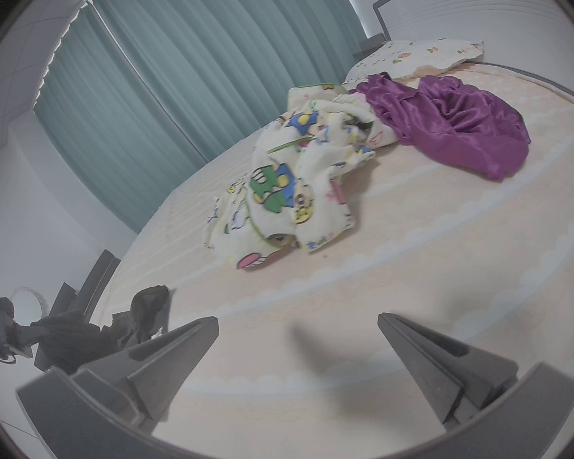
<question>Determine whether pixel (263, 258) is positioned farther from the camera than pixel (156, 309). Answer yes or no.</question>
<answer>No</answer>
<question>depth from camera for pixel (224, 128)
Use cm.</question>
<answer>Approx. 131.6 cm</answer>
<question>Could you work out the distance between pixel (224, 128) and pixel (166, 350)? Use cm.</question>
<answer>Approx. 162.5 cm</answer>
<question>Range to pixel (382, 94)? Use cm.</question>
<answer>Approx. 20.8 cm</answer>
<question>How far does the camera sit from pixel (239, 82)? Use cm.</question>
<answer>Approx. 108.2 cm</answer>
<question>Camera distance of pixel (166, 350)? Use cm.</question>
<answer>Approx. 4.9 cm</answer>
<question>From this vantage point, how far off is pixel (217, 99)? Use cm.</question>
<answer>Approx. 114.9 cm</answer>
